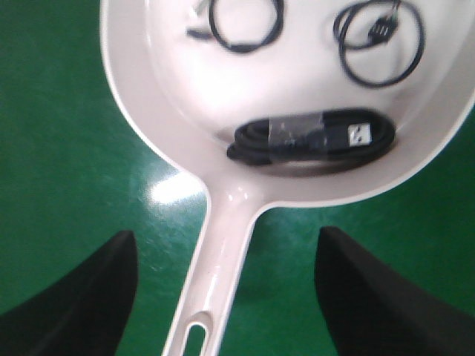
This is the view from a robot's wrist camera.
Query: Relative to the gripper's current aim, how far over and up or down is the handle (centimeters)? No need to be exact. Leave out the unit. Count right and up as positive.
Result: (-1, -8)
Query: how much further forward from the jaw tips to the handle
Report lengths in centimeters. No need to be exact. Leave out the unit.
Result: 7
